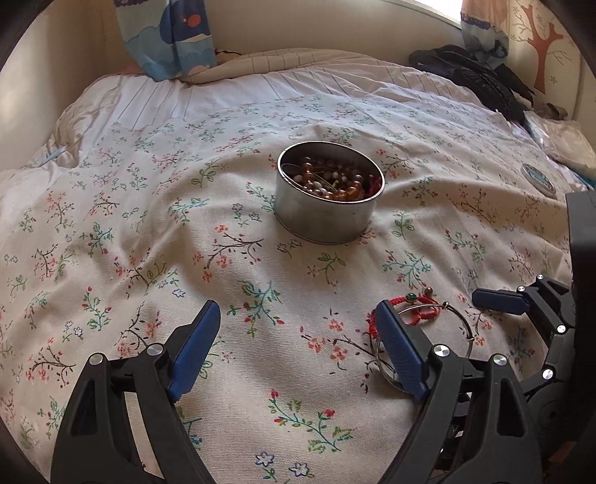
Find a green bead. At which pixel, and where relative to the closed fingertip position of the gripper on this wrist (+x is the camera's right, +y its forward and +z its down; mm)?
(411,297), offset (89, 26, 7)

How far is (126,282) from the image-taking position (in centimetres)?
17.5

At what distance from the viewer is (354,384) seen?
119 millimetres

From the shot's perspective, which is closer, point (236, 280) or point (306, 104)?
point (236, 280)

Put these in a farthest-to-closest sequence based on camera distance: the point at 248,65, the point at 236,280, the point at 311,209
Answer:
the point at 248,65 > the point at 311,209 > the point at 236,280

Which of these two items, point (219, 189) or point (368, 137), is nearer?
point (219, 189)

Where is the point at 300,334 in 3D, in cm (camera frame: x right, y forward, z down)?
(0.3, 14.1, 5.9)

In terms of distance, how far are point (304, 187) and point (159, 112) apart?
20.91 inches

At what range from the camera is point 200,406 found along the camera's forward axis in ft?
0.298

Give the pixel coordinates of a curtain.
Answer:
(168, 41)

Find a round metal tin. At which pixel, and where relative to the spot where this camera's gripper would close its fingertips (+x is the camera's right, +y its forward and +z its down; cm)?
[328, 212], offset (2.5, 4.3, -5.8)

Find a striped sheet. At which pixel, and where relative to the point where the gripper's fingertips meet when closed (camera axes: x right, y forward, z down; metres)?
(186, 101), offset (-0.318, 0.391, -0.447)

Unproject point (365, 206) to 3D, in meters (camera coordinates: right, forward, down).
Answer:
(0.055, 0.175, -0.028)

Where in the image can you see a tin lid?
[538,179]

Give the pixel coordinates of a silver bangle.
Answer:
(462, 324)

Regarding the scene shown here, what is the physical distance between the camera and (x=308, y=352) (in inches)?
5.26

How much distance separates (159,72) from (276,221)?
2.620 feet

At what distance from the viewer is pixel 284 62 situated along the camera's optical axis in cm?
62.8

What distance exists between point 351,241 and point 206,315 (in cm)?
14.0

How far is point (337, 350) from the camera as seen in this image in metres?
0.135

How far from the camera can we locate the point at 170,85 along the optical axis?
0.555 metres

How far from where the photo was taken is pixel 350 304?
0.522ft

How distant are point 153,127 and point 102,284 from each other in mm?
419
